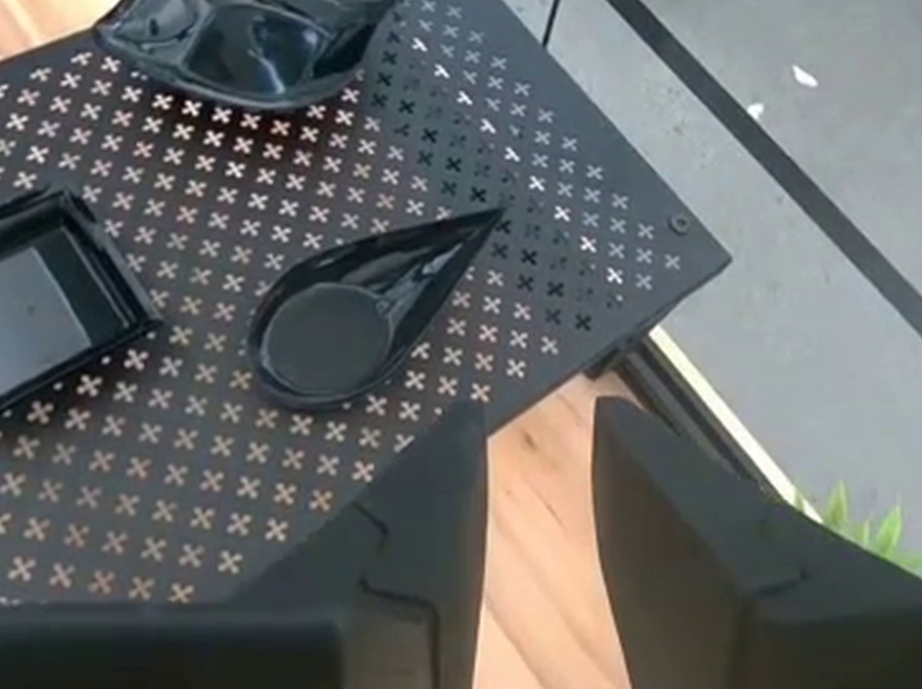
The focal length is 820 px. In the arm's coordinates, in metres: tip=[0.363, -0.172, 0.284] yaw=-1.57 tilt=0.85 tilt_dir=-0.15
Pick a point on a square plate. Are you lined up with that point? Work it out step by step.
Square plate: at (29, 301)
Spot straight below the gripper: (417, 594)
Error right in the image ≈ -0.127 m
Error up in the image ≈ 0.083 m
Image right, in the arm's axes = (cos(yaw), sin(yaw)) = (cos(-1.57), sin(-1.57)) = (0.001, -1.000)
Image up, in the arm's axes = (-sin(yaw), cos(yaw)) = (1.000, 0.001)
Move = error right × image right + error up × image up = -0.127 × (0.001, -1.000) + 0.083 × (1.000, 0.001) = (0.083, 0.127) m
Goal = tip + move = (0.363, -0.172) + (0.083, 0.127) = (0.446, -0.045) m
Length of the move = √(0.083² + 0.127²) = 0.152 m
Lined up (within 0.02 m)? 0.152 ≥ 0.02, so no
